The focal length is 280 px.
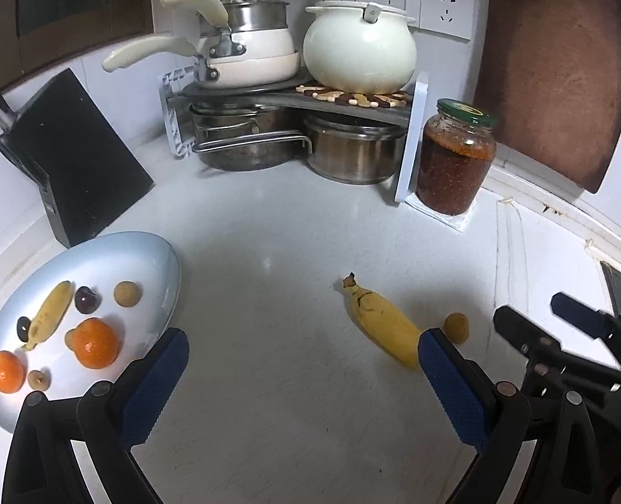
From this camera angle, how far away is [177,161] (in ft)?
1.506

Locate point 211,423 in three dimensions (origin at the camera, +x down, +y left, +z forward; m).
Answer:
(0.127, 0.073, 0.171)

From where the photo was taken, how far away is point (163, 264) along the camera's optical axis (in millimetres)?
259

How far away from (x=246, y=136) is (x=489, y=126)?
320 mm

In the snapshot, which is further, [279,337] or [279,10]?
[279,10]

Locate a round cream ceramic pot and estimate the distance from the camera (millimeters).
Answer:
[359,49], 268 millimeters

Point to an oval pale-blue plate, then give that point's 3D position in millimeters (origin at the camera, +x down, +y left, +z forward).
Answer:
(160,269), at (18, 154, 259)

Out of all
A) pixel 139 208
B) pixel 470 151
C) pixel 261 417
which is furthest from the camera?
pixel 139 208

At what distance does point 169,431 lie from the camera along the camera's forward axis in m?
0.161

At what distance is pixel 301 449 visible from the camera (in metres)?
0.162

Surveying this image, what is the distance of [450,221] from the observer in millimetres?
344

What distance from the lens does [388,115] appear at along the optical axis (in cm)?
28.2

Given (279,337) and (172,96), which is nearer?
(279,337)

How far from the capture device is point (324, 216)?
34.6 cm

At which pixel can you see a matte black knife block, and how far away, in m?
(69, 168), 0.236 m

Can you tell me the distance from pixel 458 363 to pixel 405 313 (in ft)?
0.569

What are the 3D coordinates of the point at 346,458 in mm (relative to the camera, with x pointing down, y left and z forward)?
(145, -26, 157)

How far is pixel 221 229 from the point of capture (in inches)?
12.76

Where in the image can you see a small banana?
[48,312]

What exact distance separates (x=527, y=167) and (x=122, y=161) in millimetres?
641

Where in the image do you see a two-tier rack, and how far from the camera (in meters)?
(288,98), 0.317 meters

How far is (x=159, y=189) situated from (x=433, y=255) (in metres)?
0.403
